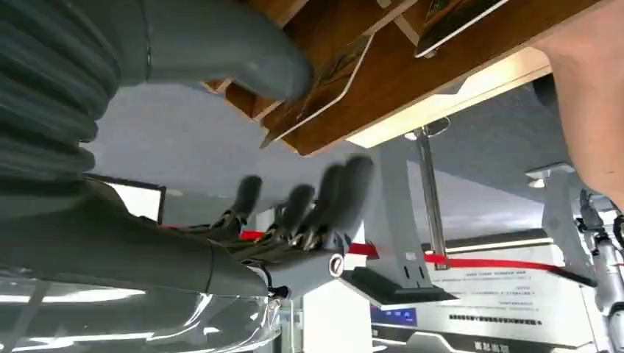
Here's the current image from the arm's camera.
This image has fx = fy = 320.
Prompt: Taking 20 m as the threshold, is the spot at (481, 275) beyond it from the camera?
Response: no

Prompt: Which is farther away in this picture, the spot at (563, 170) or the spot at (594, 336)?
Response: Probably the spot at (594, 336).

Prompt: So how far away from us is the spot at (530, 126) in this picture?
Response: It's roughly 2.07 m from the lens.

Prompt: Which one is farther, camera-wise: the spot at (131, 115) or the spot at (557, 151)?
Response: It would be the spot at (557, 151).

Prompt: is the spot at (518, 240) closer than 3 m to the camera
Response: no

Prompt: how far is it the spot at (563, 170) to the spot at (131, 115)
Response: approx 3.44 m

